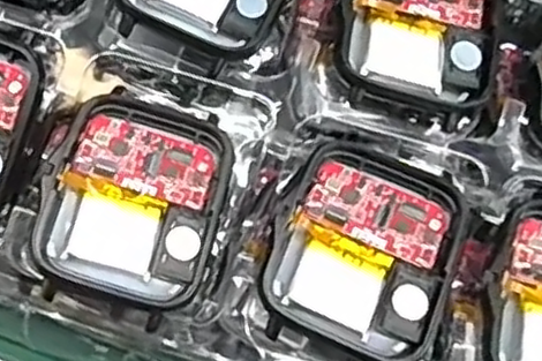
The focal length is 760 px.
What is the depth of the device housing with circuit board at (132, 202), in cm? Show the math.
Endpoints: (159, 107), (97, 292)
True size: about 4.2 cm
Size in pixels = sqrt((159 - 97)^2 + (292 - 107)^2) = 195 px
Depth = focal length * true size / size in pixels = 760 * 4.2 / 195 = 16.4 cm
